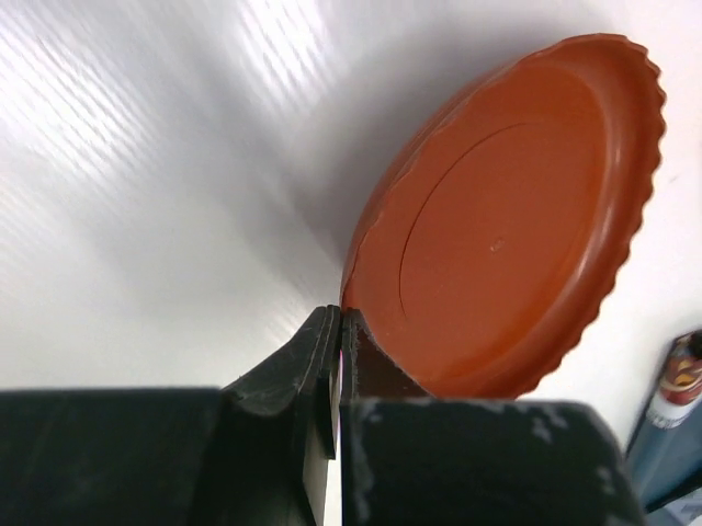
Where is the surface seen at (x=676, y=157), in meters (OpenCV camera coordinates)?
(0.170, -0.058, 0.225)

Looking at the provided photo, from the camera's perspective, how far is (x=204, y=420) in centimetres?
3.3

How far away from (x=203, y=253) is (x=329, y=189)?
5.7 cm

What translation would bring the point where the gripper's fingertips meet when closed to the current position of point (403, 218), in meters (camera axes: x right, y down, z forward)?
(0.023, -0.035, 0.019)

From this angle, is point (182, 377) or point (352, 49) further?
point (182, 377)

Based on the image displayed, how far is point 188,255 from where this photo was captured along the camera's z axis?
0.565 feet

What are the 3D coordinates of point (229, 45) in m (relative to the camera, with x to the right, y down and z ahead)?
(-0.041, -0.073, 0.139)

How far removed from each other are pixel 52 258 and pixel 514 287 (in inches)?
7.87

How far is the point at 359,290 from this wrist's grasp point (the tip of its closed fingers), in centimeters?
2.1

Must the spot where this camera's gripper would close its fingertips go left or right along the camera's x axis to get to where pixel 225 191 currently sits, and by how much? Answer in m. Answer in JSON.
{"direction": "left", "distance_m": 0.045}

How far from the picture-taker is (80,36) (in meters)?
0.127

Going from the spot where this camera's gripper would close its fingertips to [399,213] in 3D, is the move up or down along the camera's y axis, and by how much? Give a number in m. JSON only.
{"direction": "up", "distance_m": 0.037}

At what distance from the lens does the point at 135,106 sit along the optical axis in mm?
140

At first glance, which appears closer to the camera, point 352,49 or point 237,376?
point 352,49

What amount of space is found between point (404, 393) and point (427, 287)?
11.5cm

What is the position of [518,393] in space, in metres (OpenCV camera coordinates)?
(0.089, 0.069, 0.234)

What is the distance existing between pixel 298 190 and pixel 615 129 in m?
0.143

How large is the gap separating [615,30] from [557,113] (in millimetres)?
45

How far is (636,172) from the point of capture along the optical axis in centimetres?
20.0

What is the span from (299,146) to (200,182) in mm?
40

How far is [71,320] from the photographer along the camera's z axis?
0.171 meters

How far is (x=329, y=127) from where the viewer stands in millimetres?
163

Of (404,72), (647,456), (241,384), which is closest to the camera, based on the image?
(241,384)

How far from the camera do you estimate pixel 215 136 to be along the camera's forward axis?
0.500 ft

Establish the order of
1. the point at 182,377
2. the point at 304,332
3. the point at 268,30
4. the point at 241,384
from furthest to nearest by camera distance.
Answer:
1. the point at 182,377
2. the point at 268,30
3. the point at 304,332
4. the point at 241,384

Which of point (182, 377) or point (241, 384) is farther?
point (182, 377)

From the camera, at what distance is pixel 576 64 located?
0.163m
